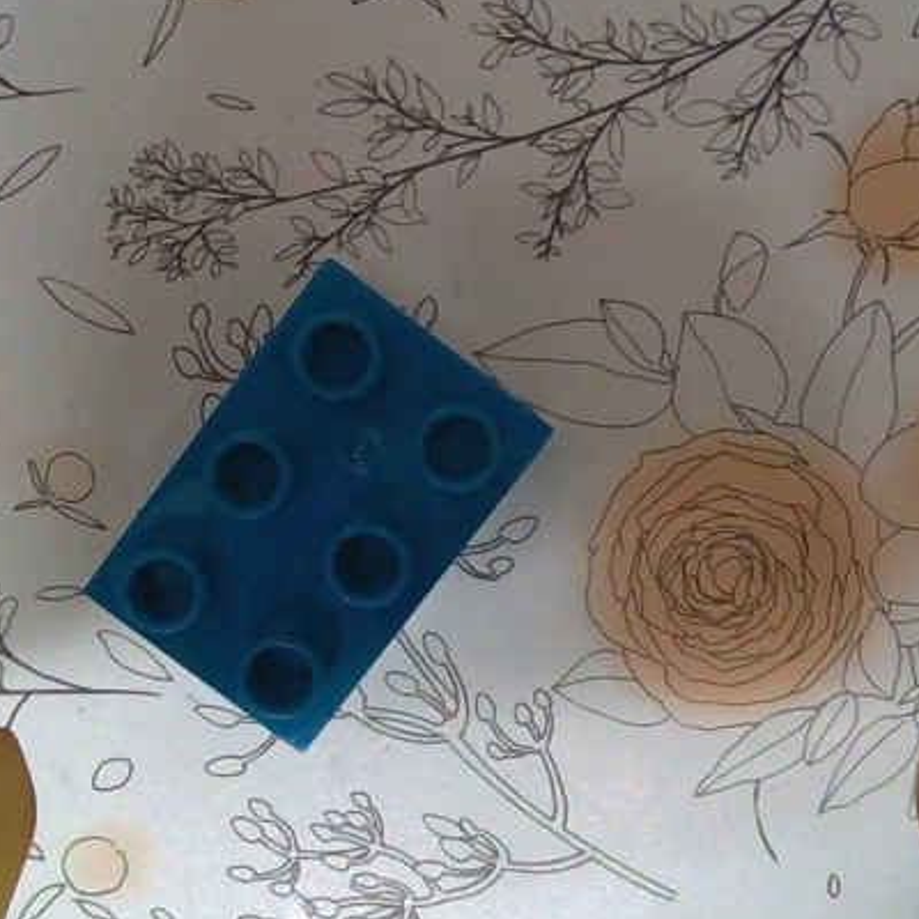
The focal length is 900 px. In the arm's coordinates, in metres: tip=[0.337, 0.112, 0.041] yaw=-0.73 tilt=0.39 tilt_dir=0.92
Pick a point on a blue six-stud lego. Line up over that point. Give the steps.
Blue six-stud lego: pixel (318, 531)
Where the gripper would land: (481, 678)
Error right in the picture ≈ -0.017 m
Error up in the picture ≈ 0.024 m
Picture right, in the arm's axes = (cos(yaw), sin(yaw)) = (cos(-0.73), sin(-0.73)) = (0.745, -0.667)
Picture up, in the arm's axes = (-sin(yaw), cos(yaw)) = (0.667, 0.745)
Move = error right * picture right + error up * picture up = -0.017 * (0.745, -0.667) + 0.024 * (0.667, 0.745) = (0.003, 0.029) m
New position = tip + move = (0.337, 0.112) + (0.003, 0.029) = (0.340, 0.141) m
Distance to move = sqrt(0.003^2 + 0.029^2) = 0.029 m
Lined up before moving (within 0.02 m)? 0.029 >= 0.02, so no
